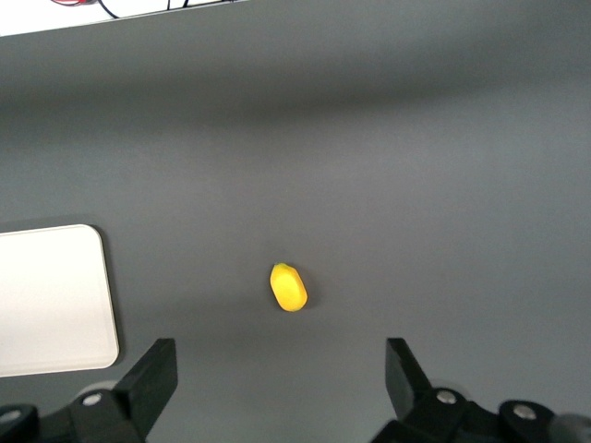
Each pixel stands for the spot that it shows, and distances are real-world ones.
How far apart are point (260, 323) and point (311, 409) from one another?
169 millimetres

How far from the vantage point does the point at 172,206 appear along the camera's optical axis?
0.59m

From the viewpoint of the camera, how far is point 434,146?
0.56m

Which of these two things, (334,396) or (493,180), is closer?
(493,180)

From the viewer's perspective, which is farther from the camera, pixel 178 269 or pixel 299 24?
pixel 178 269

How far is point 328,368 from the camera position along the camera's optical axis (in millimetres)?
604

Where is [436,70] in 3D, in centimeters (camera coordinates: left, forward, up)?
(-20.1, 54.7, 22.1)

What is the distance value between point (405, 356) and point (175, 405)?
0.65 m

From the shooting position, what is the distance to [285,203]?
1.899ft

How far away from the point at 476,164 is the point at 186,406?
0.62 metres

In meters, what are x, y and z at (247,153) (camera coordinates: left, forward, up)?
(0.085, 0.575, 0.102)

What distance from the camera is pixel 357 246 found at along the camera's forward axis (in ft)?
1.90

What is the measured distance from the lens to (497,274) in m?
0.57

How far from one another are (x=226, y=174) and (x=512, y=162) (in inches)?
17.19

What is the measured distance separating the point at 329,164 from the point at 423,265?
217 millimetres

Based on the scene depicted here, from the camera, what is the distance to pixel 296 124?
566mm

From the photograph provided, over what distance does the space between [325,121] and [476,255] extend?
0.31 m

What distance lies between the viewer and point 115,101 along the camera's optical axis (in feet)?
1.91

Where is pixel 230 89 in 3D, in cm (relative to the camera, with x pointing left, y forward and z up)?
(11.0, 56.9, 20.1)

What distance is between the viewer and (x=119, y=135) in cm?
58.6

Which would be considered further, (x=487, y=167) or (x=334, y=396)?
(x=334, y=396)
